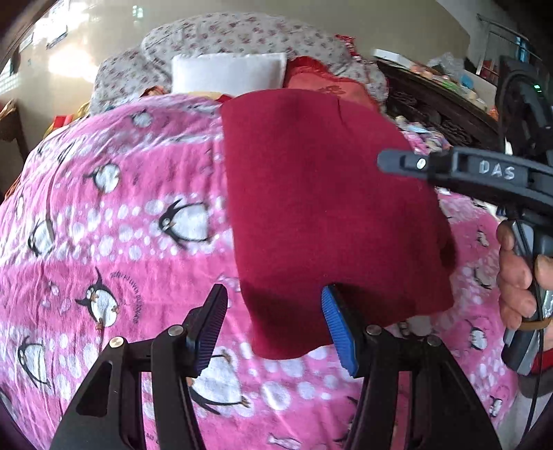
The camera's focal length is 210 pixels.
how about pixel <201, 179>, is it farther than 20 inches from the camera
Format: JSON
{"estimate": false}
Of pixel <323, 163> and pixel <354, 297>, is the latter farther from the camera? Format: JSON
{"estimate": false}
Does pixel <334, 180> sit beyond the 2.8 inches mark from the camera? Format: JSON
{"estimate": true}
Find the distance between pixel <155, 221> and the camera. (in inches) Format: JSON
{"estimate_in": 7.0}
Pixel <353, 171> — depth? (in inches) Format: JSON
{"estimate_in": 5.6}
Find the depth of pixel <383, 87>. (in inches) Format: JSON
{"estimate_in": 29.6}
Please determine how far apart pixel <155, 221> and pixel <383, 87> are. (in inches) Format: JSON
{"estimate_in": 43.4}
